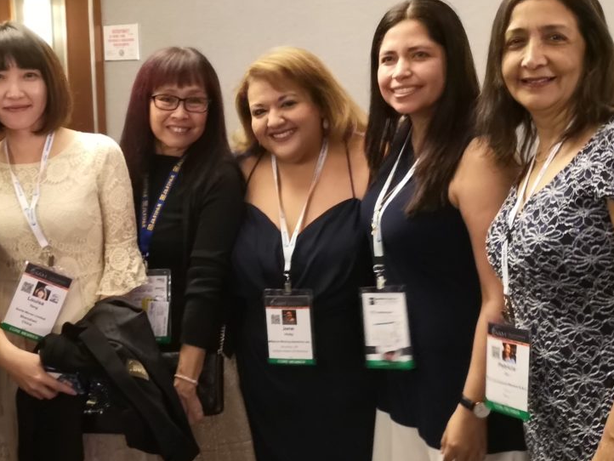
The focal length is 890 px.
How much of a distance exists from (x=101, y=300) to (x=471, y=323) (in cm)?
78

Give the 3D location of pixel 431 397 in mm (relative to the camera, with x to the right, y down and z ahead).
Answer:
(250, 338, 1843)

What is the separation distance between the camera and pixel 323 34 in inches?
225

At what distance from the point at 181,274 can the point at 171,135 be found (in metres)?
0.33

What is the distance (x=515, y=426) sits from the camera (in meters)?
1.80

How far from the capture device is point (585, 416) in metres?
1.57

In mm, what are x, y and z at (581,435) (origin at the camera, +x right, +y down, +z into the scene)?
(467, 350, 1578)

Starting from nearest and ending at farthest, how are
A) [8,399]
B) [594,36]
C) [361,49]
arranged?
1. [594,36]
2. [8,399]
3. [361,49]

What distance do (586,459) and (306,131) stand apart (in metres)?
0.92

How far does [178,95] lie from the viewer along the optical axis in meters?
2.09

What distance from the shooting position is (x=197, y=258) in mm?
2007

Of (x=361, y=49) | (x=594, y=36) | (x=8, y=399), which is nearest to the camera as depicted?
(x=594, y=36)

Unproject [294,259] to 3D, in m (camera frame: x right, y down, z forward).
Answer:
(-0.03, 0.07, 2.01)

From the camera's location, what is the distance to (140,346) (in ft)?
6.11

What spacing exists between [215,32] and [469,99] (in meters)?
4.42

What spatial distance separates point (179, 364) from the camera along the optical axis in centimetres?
201

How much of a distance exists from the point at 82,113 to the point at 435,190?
532cm

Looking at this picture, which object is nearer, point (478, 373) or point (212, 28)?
point (478, 373)

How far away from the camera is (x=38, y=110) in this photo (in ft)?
6.47

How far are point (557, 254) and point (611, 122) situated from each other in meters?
0.24

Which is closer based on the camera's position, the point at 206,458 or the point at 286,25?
the point at 206,458

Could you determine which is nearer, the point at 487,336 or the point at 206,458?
the point at 487,336

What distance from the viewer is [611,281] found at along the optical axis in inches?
59.6
